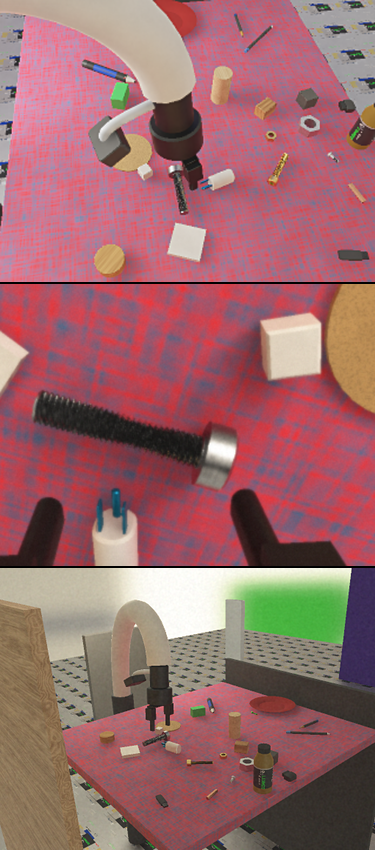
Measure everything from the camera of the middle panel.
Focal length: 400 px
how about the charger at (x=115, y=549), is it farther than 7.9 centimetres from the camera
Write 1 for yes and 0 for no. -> 1
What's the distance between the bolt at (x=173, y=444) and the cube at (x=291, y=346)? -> about 6.3 centimetres
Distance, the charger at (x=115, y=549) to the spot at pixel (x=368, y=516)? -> about 13.2 centimetres
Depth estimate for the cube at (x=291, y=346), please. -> about 15.6 centimetres
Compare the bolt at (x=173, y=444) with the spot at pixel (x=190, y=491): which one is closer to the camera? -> the bolt at (x=173, y=444)
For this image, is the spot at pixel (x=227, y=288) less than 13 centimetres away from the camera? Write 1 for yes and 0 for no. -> 0
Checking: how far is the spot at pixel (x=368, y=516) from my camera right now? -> about 21.6 centimetres
